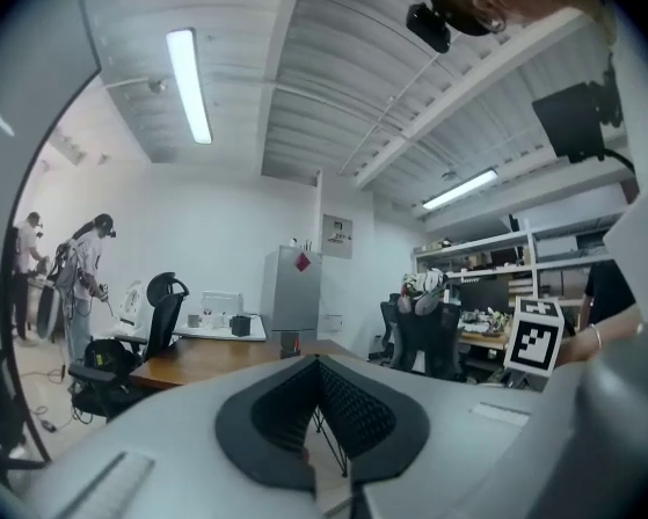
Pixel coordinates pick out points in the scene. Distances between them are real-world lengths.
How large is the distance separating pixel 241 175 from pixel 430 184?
3144 mm

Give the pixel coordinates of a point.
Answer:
(320, 373)

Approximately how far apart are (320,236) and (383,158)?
1376 mm

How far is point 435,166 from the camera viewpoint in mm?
2331

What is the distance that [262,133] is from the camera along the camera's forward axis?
1.661 m

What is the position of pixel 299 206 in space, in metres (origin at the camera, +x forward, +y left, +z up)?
(2.558, 0.359, 0.793)

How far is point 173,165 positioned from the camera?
1.862 metres

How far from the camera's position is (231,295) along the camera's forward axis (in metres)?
1.285

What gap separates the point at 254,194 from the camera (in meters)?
2.305

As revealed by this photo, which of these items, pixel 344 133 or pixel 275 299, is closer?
pixel 275 299

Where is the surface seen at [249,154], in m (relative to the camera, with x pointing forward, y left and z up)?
(2.177, 1.029, 1.500)

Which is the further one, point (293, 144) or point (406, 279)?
point (293, 144)

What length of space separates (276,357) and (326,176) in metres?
2.602

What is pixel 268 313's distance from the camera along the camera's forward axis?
169.9cm

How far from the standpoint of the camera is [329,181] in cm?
264.4

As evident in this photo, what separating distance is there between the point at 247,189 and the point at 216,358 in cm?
226.2

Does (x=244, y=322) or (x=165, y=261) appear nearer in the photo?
(x=244, y=322)

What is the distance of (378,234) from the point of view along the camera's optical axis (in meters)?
3.054
